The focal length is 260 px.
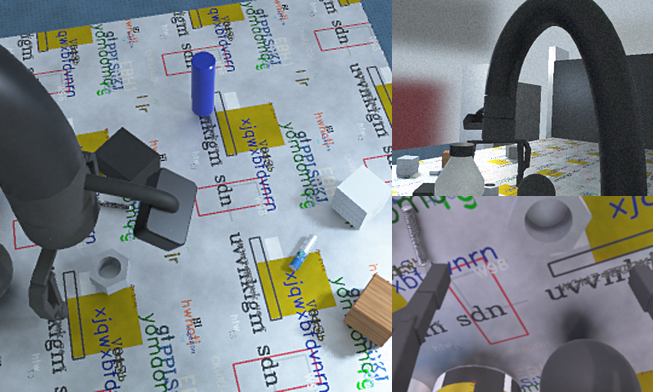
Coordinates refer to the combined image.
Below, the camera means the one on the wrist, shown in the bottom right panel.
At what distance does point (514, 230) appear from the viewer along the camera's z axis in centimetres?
13.2

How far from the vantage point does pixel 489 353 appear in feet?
0.76

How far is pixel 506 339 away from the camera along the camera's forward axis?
22.0 cm

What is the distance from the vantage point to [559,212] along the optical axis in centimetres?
14.6
